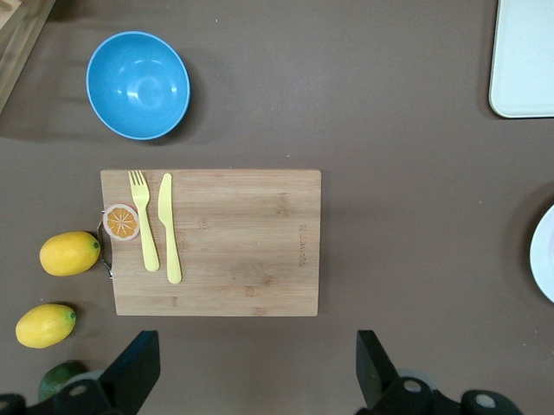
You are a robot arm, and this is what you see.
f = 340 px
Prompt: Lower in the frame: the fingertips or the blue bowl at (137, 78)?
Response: the fingertips

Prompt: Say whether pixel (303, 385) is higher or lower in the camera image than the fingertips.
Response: lower

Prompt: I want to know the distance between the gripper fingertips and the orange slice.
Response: 417mm

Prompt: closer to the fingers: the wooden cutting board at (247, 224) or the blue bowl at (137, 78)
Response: the wooden cutting board

